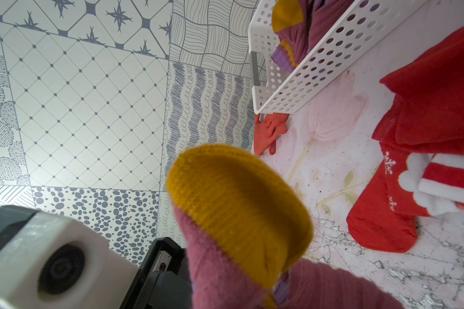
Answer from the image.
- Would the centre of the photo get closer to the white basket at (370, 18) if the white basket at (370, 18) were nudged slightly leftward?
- Yes
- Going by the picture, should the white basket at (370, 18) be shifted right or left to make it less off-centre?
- Left
